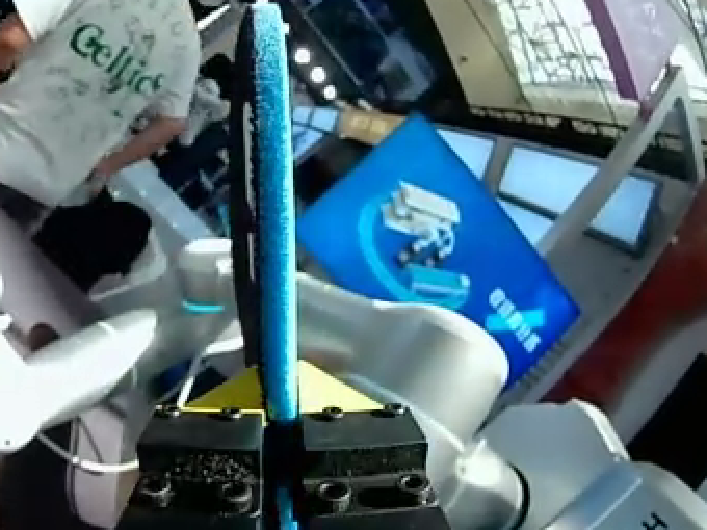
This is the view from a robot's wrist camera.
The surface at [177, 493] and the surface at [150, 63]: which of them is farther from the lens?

the surface at [150, 63]

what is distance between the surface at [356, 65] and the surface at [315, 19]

0.76 metres

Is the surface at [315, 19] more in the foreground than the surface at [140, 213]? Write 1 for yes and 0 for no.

0

